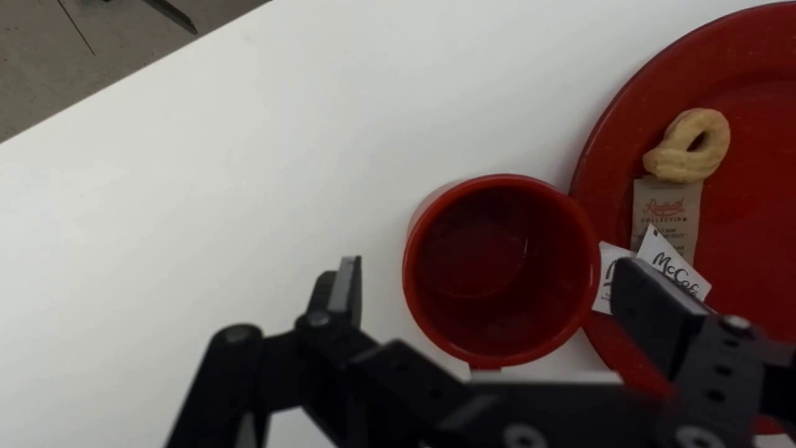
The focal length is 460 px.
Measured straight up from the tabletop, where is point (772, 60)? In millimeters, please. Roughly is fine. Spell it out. seventeen millimetres
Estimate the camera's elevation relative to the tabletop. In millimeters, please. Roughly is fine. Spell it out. two hundred eighty-nine millimetres
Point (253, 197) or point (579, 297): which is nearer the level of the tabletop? point (253, 197)
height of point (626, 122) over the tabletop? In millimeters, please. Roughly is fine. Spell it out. twenty-three millimetres
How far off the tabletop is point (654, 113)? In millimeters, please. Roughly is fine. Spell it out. nineteen millimetres
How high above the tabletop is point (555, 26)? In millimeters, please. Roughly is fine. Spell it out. zero millimetres
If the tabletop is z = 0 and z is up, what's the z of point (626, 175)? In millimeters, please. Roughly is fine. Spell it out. sixteen millimetres
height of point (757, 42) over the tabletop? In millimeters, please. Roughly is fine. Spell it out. twenty millimetres
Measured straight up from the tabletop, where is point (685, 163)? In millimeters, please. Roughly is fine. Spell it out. twenty-three millimetres
